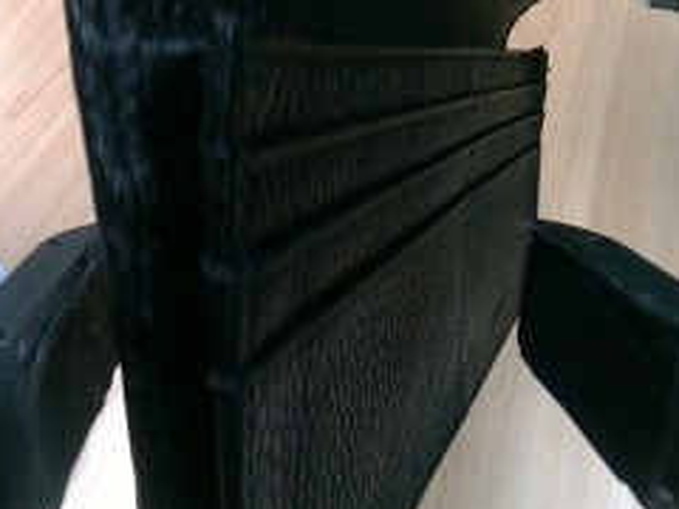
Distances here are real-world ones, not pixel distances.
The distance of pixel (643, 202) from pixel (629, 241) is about 2.7 centimetres.
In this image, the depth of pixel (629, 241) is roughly 30.4 centimetres.
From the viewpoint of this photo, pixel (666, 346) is 7.5 centimetres away.
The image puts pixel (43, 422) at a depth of 6.8 centimetres.
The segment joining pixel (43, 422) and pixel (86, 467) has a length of 16.3 centimetres.
